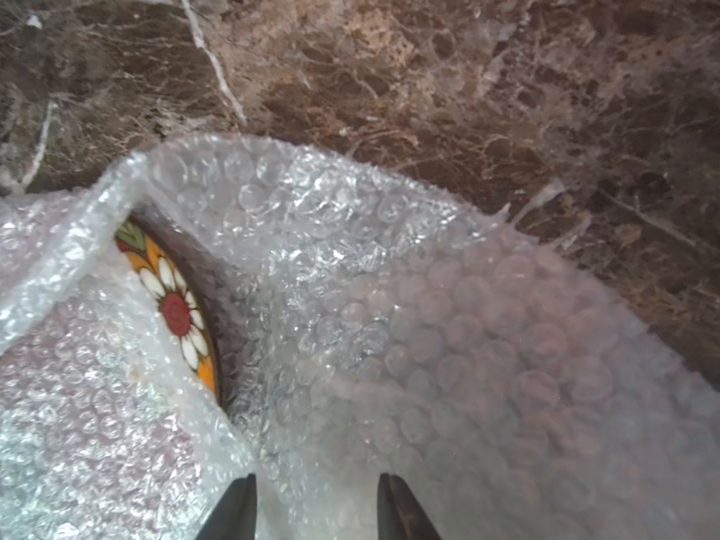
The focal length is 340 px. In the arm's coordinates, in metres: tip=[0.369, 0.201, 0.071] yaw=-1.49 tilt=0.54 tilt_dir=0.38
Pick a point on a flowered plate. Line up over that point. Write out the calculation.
Flowered plate: at (175, 300)
Going straight down, the gripper lands at: (336, 432)
Offset right in the picture ≈ -0.065 m
Offset up in the picture ≈ 0.053 m
Picture right, in the arm's axes = (cos(yaw), sin(yaw)) = (cos(-1.49), sin(-1.49)) = (0.081, -0.997)
Picture up, in the arm's axes = (-sin(yaw), cos(yaw)) = (0.997, 0.081)
Move = offset right * picture right + offset up * picture up = -0.065 * (0.081, -0.997) + 0.053 * (0.997, 0.081) = (0.048, 0.069) m
Goal = tip + move = (0.369, 0.201) + (0.048, 0.069) = (0.417, 0.270) m
Distance to move = sqrt(0.048^2 + 0.069^2) = 0.084 m
Lined up to begin with (within 0.02 m)? 0.084 >= 0.02, so no
